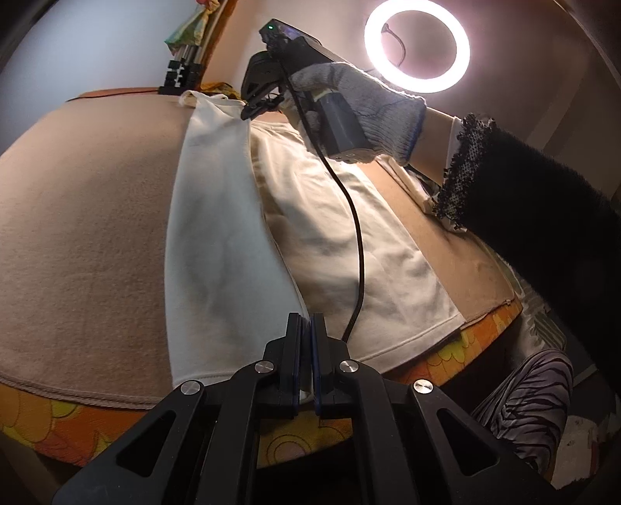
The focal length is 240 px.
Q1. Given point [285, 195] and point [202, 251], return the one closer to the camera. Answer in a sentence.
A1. Of point [285, 195] and point [202, 251], the one in front from the camera's view is point [202, 251].

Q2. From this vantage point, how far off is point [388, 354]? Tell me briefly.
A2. Measured from the camera, point [388, 354] is 0.170 m away.

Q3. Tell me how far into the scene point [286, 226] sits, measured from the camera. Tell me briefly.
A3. The camera is separated from point [286, 226] by 0.214 m.

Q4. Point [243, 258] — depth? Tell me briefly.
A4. The depth at point [243, 258] is 0.164 m.

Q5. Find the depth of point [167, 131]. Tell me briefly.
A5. The distance from the camera to point [167, 131] is 0.255 m.

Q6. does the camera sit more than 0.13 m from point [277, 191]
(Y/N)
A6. Y

